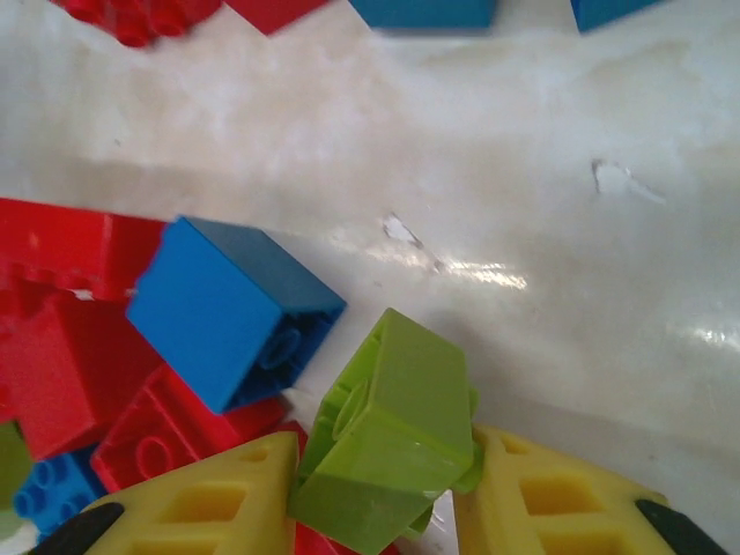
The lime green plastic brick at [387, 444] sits 2 centimetres from the gripper's fingertips.
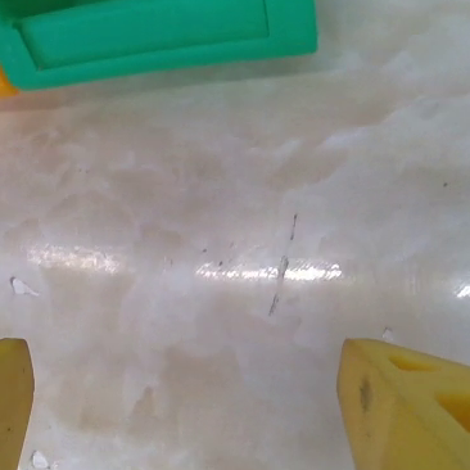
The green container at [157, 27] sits 12 centimetres from the gripper's fingertips.
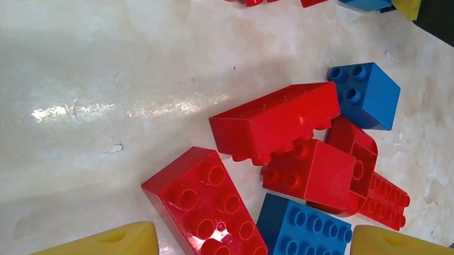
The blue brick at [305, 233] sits 10 centimetres from the gripper's fingertips.
